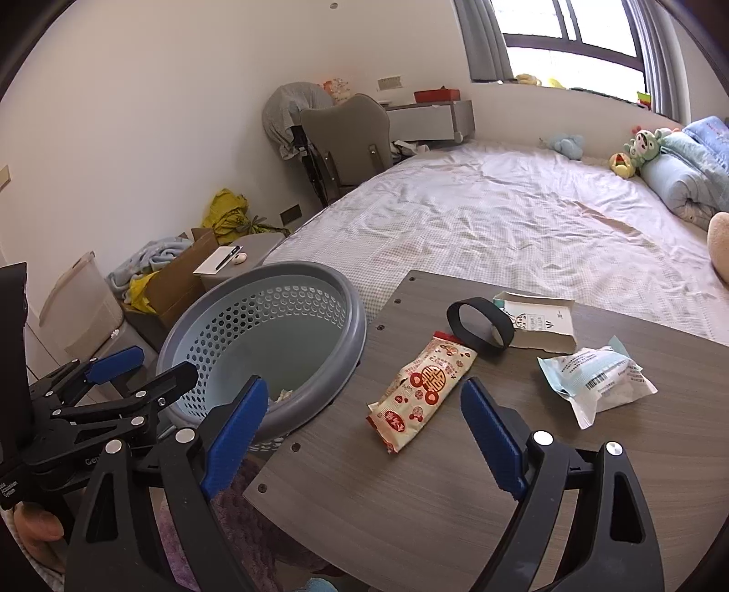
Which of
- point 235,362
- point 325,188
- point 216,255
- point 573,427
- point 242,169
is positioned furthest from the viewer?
point 325,188

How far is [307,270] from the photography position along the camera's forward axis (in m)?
0.369

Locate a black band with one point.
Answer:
(478, 326)

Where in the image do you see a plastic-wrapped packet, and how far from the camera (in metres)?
(597,377), 0.149 metres

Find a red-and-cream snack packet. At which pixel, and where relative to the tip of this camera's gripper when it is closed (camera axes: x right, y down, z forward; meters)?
[421,382], offset (0.040, 0.020, 0.068)

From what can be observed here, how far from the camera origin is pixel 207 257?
1.002 meters

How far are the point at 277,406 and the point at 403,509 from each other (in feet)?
0.407

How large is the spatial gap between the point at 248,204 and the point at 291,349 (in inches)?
50.66

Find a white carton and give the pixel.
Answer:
(541, 324)

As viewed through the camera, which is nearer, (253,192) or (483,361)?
(483,361)

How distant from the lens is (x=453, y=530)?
0.132m

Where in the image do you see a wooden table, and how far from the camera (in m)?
(410,477), 0.170 m

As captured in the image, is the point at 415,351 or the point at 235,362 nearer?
the point at 415,351

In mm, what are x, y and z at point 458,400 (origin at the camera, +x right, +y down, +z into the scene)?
(75, 77, 208)

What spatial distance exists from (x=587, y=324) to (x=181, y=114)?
1658mm

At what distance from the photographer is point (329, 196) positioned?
5.188 ft

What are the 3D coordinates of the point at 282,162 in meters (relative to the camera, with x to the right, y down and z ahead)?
(-0.511, -0.881, 1.516)

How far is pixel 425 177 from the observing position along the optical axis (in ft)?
3.044

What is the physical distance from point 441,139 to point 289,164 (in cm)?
93.8

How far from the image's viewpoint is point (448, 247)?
555 mm

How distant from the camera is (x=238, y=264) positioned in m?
0.848

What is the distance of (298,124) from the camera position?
1206 millimetres
